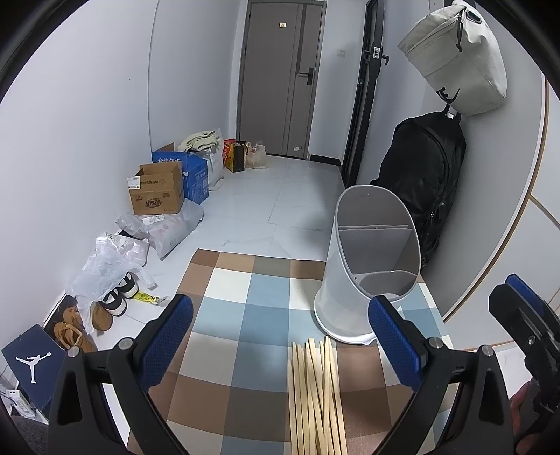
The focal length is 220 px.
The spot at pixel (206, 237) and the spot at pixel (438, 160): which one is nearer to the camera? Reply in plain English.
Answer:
The spot at pixel (438, 160) sits closer.
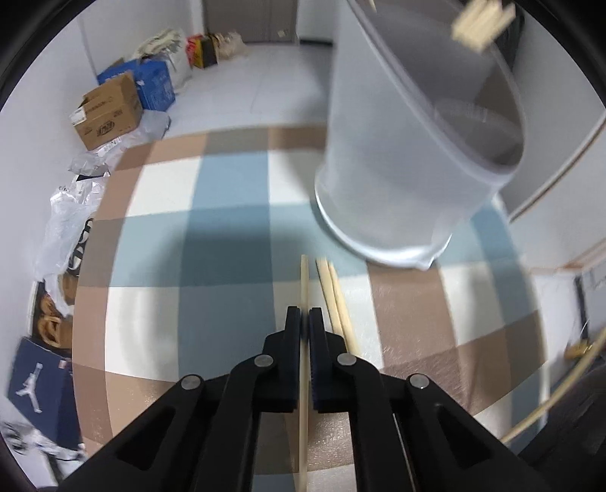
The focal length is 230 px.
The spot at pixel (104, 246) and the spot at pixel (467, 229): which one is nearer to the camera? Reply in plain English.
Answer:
The spot at pixel (104, 246) sits closer.
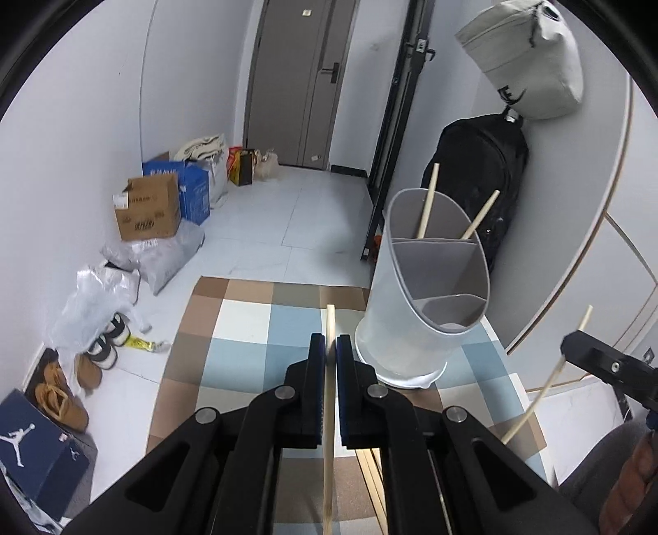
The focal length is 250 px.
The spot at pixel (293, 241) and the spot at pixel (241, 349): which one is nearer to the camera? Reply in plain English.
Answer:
The spot at pixel (241, 349) sits closer.
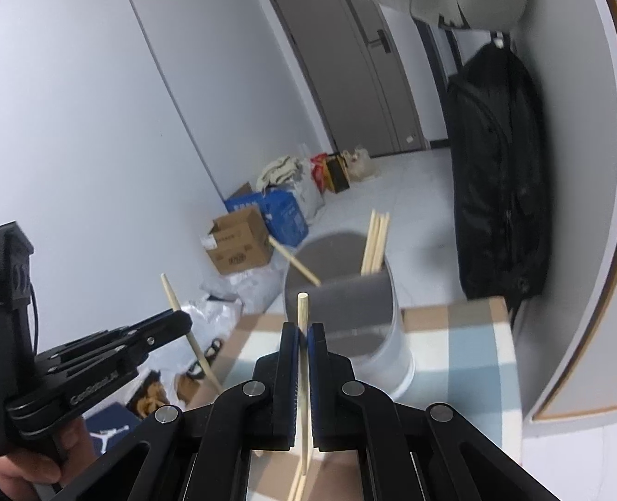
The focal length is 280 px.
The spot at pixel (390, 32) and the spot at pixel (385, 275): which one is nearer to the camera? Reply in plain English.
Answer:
The spot at pixel (385, 275) sits closer.
